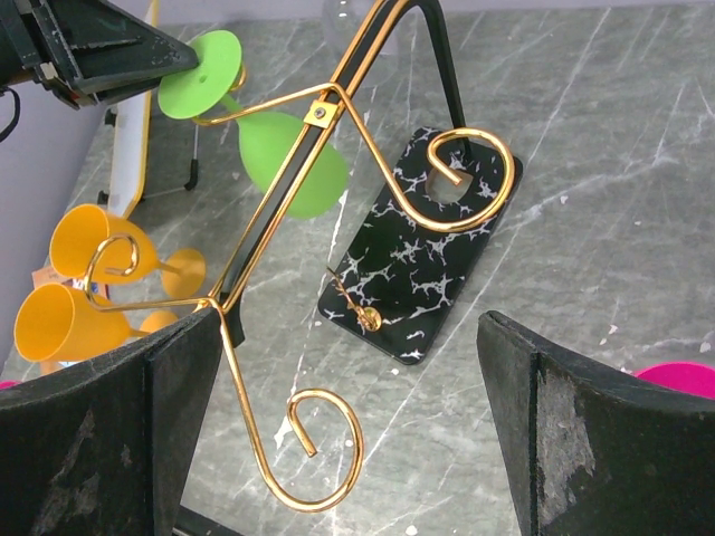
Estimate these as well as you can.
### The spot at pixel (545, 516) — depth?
0.097 metres.

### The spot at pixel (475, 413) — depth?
0.454 metres.

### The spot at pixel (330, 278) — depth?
0.544 metres.

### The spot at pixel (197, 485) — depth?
0.532 metres.

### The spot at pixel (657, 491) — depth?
0.064 metres.

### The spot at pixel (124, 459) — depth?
0.085 metres.

